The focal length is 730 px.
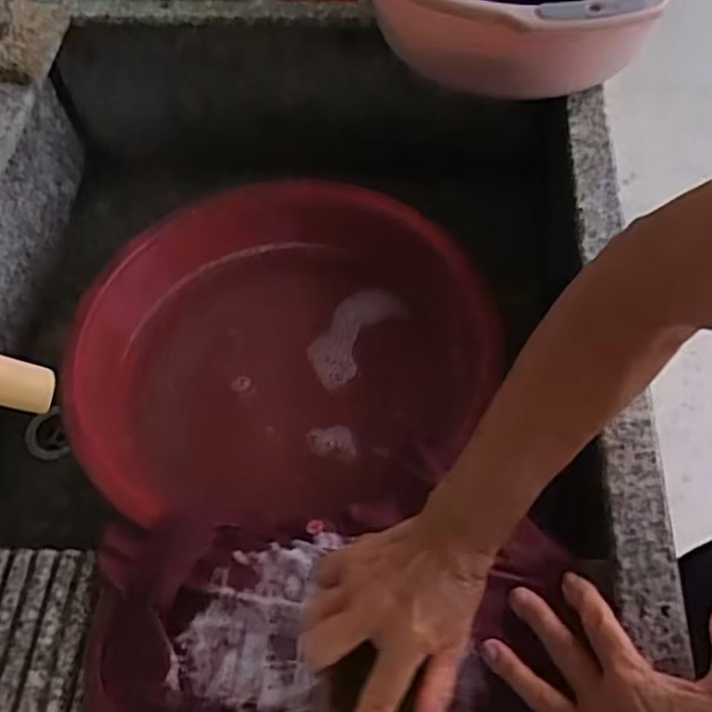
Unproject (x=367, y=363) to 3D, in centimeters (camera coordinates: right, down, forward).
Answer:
(1.1, 0.8, 69.4)

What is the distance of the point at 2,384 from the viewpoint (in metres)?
0.336

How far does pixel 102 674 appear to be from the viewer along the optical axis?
478 millimetres

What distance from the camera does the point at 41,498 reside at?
68.5 centimetres

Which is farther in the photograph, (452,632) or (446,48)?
(446,48)

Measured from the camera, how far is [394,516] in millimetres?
540

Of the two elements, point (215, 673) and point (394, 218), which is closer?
point (215, 673)

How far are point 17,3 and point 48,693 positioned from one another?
604 millimetres

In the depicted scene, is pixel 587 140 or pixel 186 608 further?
pixel 587 140

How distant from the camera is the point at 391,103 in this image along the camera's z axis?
81.3cm

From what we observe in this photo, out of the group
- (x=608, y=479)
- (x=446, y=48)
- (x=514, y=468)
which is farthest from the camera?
(x=446, y=48)

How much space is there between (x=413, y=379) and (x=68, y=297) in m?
0.406

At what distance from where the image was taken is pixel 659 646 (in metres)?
0.412

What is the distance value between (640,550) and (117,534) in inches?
14.07

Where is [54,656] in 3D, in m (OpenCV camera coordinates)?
(-0.209, 0.209, 0.504)

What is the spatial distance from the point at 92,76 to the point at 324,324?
38.3 cm

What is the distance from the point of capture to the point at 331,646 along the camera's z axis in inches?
16.46

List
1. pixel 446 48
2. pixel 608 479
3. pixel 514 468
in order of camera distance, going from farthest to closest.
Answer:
pixel 446 48, pixel 608 479, pixel 514 468

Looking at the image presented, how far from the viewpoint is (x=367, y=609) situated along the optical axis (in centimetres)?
41.6

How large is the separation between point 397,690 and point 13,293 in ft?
1.863

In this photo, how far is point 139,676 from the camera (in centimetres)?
47.6

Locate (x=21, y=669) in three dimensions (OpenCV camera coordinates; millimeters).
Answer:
(-232, 218, 504)

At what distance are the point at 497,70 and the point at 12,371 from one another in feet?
1.478
